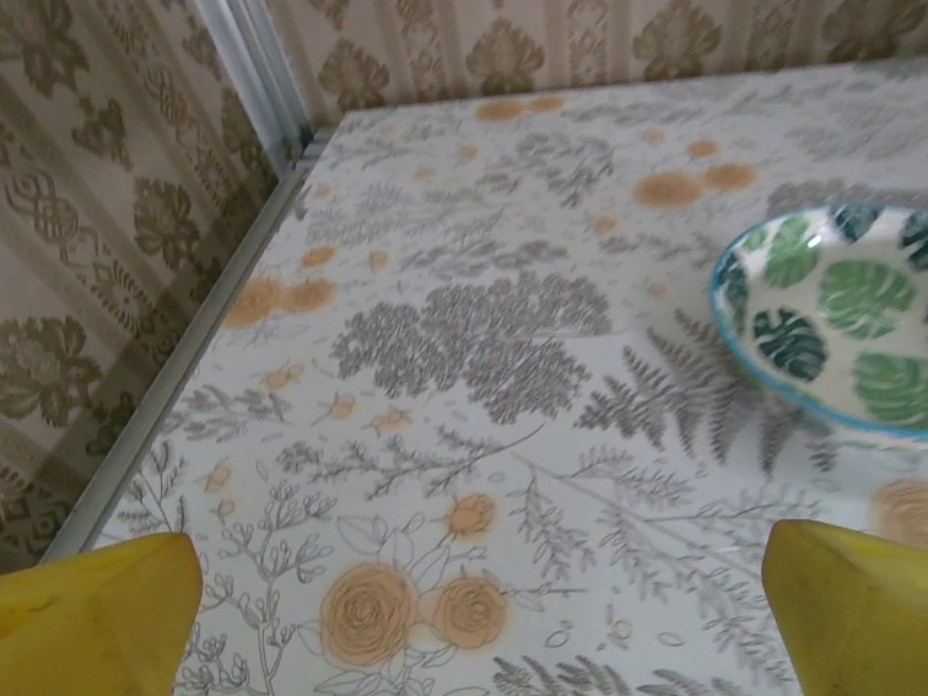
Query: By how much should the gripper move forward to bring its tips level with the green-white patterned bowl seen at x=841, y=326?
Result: Roughly 17.0 centimetres ahead of the tips.
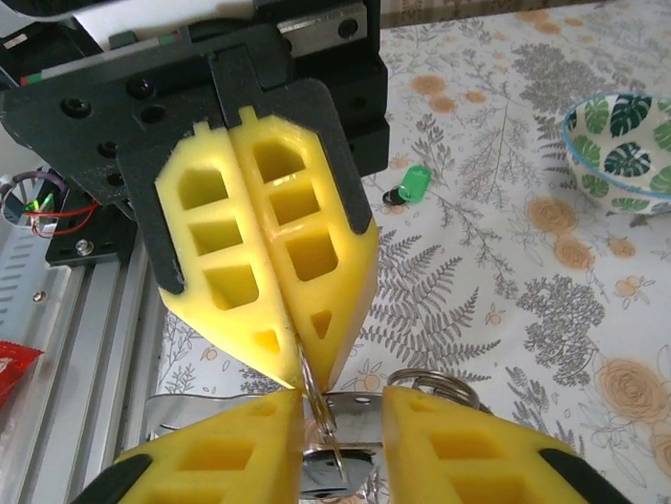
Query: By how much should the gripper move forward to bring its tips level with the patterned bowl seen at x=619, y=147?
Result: Roughly 29.7 centimetres ahead of the tips.
